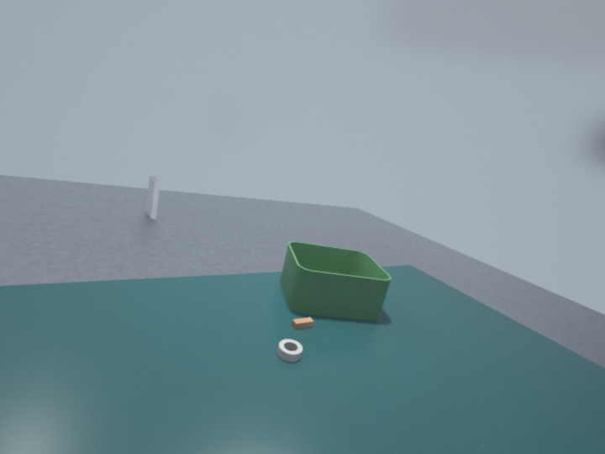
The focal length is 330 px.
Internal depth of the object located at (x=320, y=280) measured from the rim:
12.6 centimetres
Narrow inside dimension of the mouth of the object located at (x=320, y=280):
22.6 centimetres
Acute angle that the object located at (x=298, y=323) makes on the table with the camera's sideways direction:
31°
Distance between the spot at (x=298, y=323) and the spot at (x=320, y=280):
13.0 centimetres
